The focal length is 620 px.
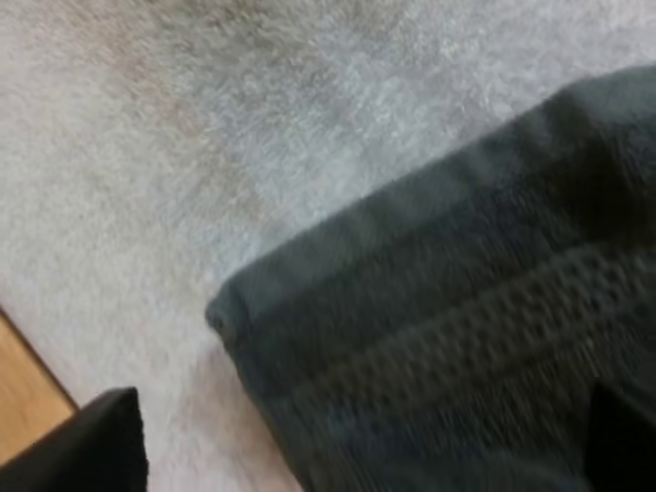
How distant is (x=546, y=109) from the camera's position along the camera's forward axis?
20.7 centimetres

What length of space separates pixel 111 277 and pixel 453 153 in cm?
13.7

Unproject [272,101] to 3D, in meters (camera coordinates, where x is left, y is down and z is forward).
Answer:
(0.023, -0.056, 0.229)

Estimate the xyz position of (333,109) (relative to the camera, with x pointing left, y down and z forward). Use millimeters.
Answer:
(1, -52, 224)

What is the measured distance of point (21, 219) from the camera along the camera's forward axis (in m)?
0.251

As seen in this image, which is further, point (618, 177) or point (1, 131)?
point (1, 131)

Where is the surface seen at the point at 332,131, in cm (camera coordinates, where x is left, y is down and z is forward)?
(0.1, -4.4, 22.4)

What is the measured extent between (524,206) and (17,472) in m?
0.172

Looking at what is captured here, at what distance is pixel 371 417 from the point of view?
0.704 feet

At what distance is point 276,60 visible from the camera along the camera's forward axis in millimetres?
229

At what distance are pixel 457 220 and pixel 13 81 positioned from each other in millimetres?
186

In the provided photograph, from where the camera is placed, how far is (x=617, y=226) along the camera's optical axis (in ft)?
0.661

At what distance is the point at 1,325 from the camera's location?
24.7cm

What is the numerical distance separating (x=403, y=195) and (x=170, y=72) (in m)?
0.101

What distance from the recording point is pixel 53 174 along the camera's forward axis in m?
0.248

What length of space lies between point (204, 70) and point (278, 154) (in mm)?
44

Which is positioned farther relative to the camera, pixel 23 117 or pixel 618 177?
pixel 23 117

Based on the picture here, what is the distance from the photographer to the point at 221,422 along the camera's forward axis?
23.0 centimetres

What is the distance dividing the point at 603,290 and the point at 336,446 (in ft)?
0.335

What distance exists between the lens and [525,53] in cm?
21.0
